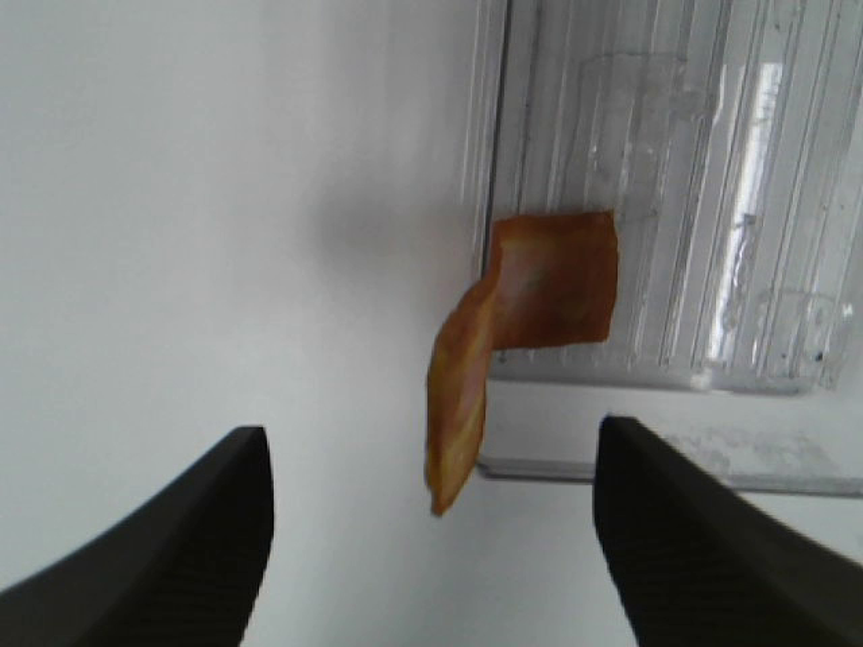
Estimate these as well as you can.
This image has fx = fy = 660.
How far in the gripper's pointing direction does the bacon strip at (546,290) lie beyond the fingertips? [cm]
9.8cm

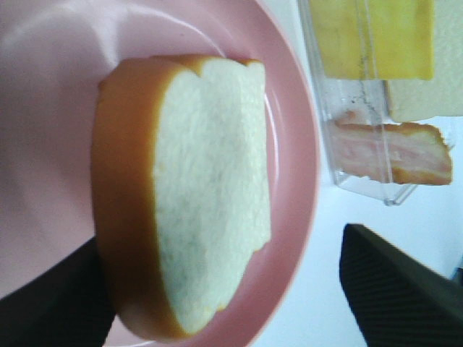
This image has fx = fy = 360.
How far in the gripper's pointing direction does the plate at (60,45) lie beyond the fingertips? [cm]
5.6cm

